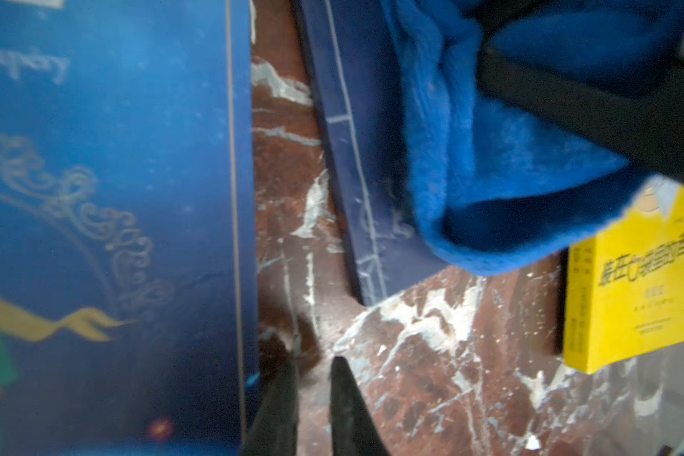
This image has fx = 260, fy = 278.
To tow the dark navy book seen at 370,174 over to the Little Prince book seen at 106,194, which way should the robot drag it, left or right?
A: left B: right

A

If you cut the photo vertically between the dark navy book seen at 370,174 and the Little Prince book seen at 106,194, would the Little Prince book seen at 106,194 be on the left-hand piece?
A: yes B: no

A

